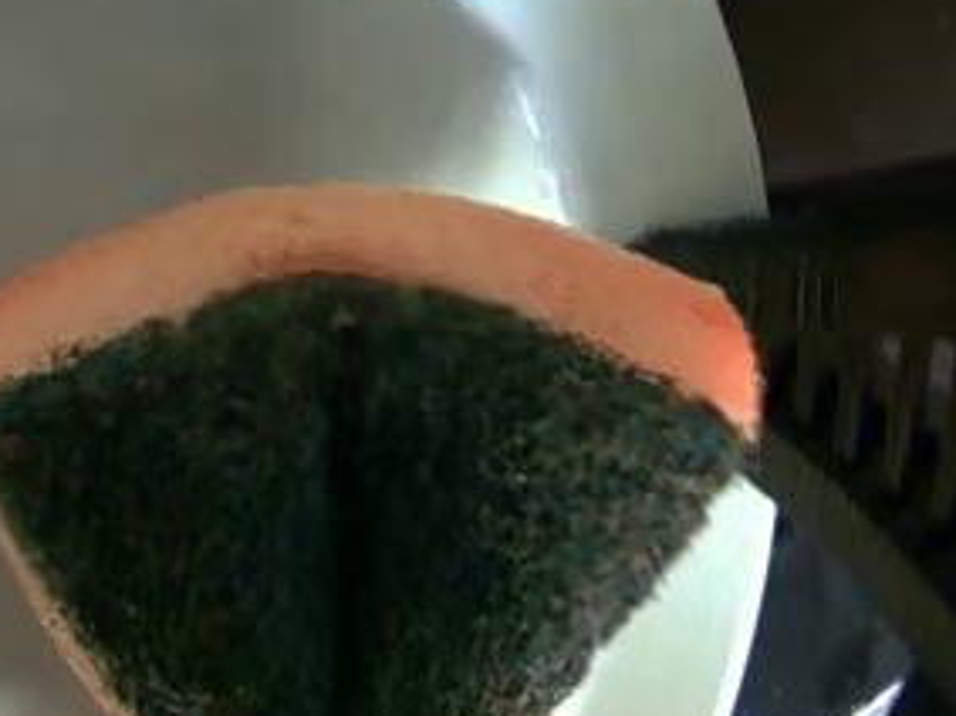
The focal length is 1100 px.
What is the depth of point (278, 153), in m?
0.10
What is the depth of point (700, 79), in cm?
10.4
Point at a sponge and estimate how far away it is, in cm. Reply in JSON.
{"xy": [353, 413], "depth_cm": 6.7}
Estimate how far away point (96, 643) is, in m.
0.07
